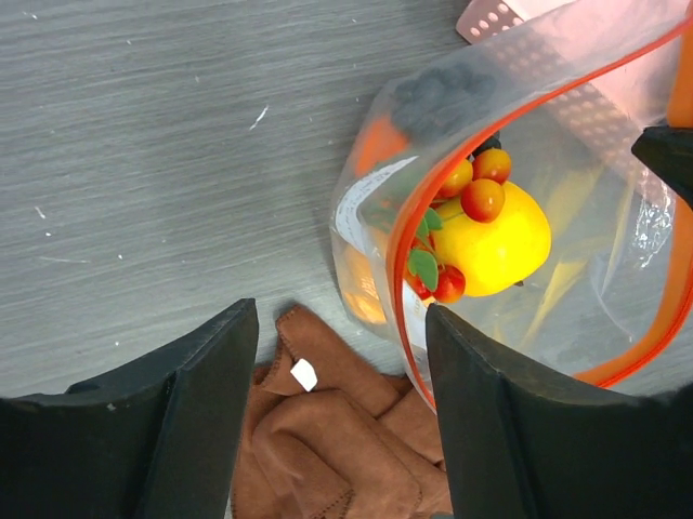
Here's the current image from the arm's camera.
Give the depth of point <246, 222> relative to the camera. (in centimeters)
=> 35.5 cm, roughly.
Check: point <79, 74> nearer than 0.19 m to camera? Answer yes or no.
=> No.
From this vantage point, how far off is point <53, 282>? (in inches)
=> Around 13.2 in.
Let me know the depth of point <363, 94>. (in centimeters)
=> 35.7 cm or so.
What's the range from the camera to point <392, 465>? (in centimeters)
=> 36.0 cm.
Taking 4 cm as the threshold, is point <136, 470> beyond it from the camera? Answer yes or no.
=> Yes.
